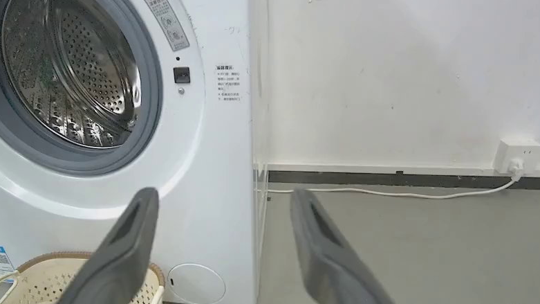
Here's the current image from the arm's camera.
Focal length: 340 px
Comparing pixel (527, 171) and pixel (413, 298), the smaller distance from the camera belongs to pixel (413, 298).
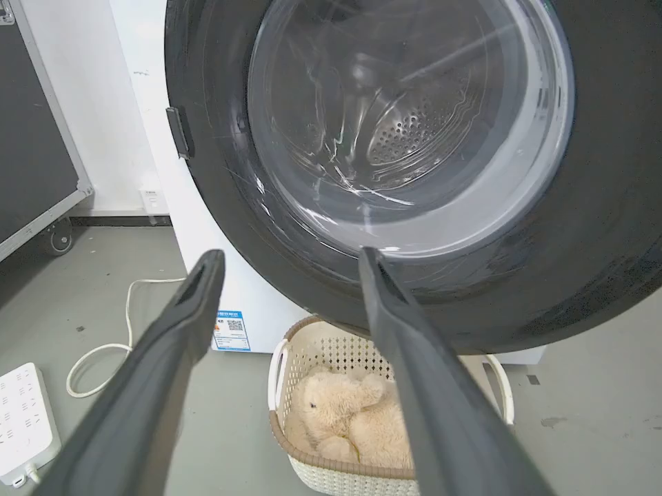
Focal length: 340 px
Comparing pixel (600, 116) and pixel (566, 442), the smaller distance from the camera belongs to pixel (600, 116).
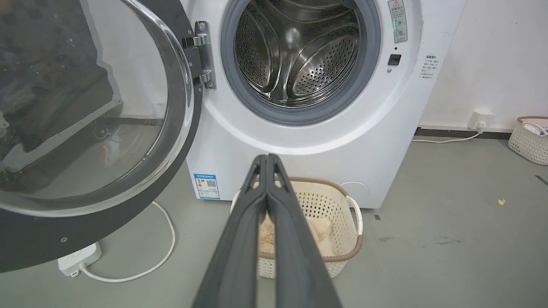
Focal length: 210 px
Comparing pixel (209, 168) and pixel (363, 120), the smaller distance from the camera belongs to pixel (363, 120).
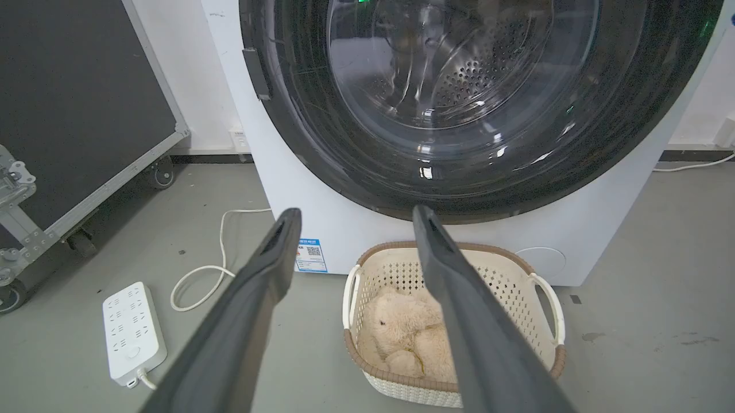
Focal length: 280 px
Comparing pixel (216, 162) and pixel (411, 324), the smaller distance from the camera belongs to pixel (411, 324).
